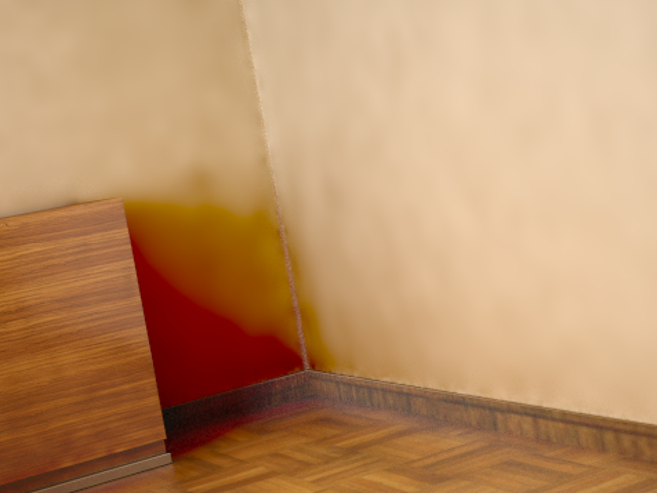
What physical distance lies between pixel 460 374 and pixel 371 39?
1109 millimetres

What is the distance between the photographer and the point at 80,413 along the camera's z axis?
12.7ft

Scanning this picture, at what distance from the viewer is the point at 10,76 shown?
4.21 m

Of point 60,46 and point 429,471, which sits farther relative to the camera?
point 60,46

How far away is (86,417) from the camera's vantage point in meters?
3.89

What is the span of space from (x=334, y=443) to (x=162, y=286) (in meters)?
0.97

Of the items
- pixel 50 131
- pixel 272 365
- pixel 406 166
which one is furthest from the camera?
pixel 272 365

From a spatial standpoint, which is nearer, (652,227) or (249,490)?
(652,227)

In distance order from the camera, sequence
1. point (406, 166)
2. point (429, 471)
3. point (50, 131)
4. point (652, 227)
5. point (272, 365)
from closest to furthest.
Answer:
point (652, 227) → point (429, 471) → point (406, 166) → point (50, 131) → point (272, 365)

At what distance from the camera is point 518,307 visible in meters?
3.58

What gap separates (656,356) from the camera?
3148 millimetres

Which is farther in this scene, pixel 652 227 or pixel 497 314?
pixel 497 314

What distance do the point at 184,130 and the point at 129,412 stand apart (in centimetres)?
114

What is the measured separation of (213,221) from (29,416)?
1137 millimetres

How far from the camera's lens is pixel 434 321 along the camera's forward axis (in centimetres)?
397

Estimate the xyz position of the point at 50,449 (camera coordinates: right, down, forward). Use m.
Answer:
(-0.88, 0.64, 3.82)

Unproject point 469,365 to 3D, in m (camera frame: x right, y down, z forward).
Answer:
(0.44, 0.37, 3.85)

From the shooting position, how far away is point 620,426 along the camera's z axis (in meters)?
3.31

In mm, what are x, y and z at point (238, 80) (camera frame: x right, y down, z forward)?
(-348, -637, 4655)

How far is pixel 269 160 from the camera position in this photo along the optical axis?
186 inches

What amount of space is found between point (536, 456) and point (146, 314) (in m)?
1.64

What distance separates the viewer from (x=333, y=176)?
171 inches

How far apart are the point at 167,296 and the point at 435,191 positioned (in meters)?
1.20
